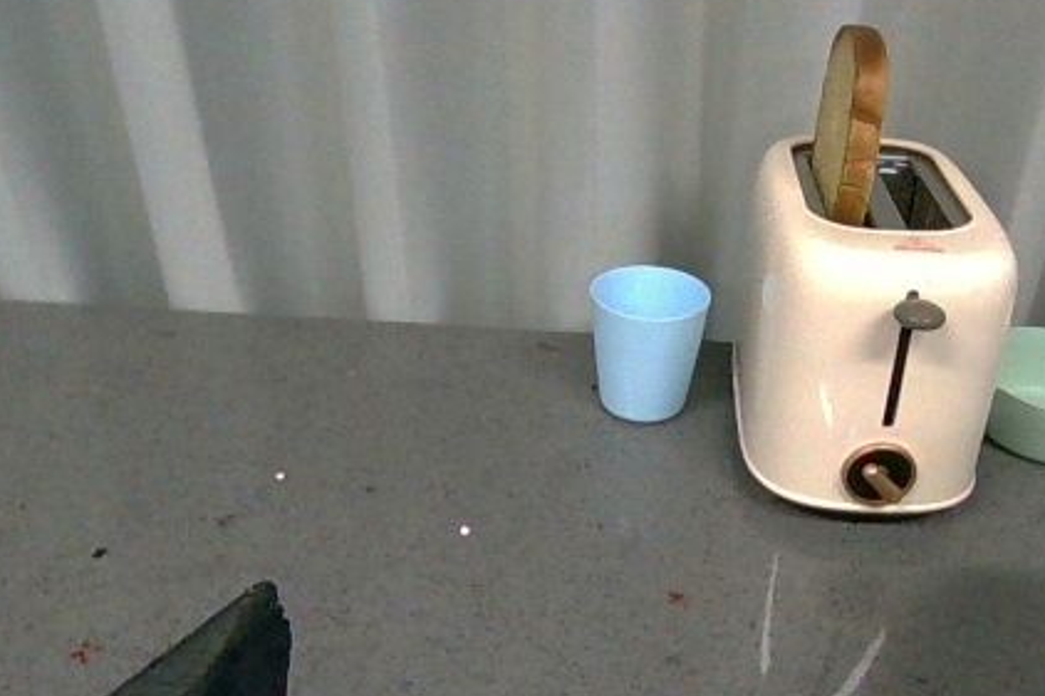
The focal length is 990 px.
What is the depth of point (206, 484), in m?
0.594
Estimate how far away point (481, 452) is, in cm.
63.2
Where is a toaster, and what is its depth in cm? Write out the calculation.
Location: (870, 338)
Edges: (748, 312), (1004, 343)
Span in pixels = √((1004 - 748)² + (343 - 312)²) = 258 px
Actual span ≈ 14.1 cm
Depth = focal length × actual span / span in pixels = 990 × 14.1 / 258 = 54.1 cm
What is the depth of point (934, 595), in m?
0.529
